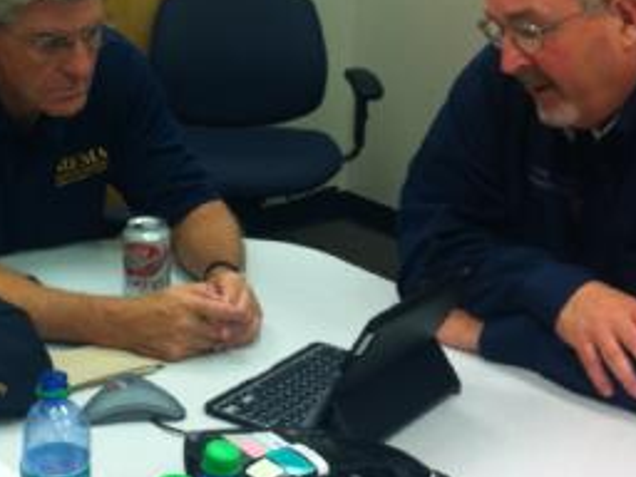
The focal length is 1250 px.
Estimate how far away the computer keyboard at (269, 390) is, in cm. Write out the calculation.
Edges: (220, 420), (346, 351)
True size: about 19.0 cm
Apparent size = sqrt((346 - 220)^2 + (420 - 351)^2) = 144 px
Distance = focal length * true size / apparent size = 1250 * 19.0 / 144 = 164.9 cm
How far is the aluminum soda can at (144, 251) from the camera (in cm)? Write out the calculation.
Edges: (144, 215), (149, 293)
True size: about 12.1 cm
Apparent size = sqrt((149 - 144)^2 + (293 - 215)^2) = 78 px
Distance = focal length * true size / apparent size = 1250 * 12.1 / 78 = 193.9 cm
